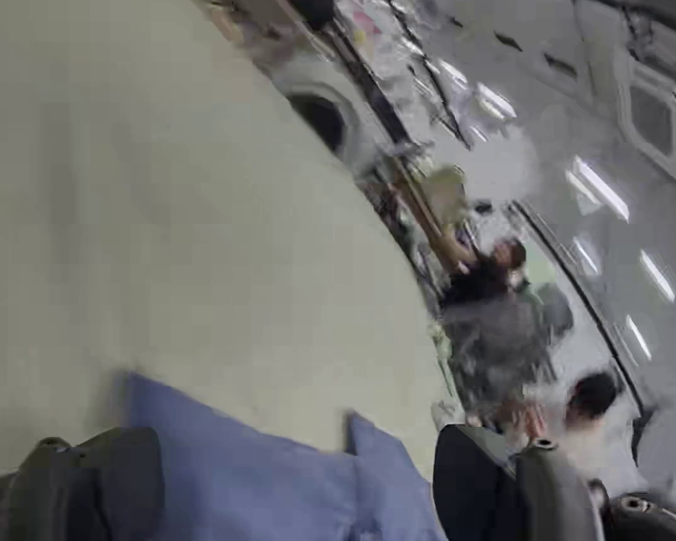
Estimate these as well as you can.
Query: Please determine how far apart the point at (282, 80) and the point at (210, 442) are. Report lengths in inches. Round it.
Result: 52
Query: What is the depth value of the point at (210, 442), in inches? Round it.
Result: 7
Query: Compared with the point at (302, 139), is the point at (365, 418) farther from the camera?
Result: No
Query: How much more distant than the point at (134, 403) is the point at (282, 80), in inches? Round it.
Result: 42
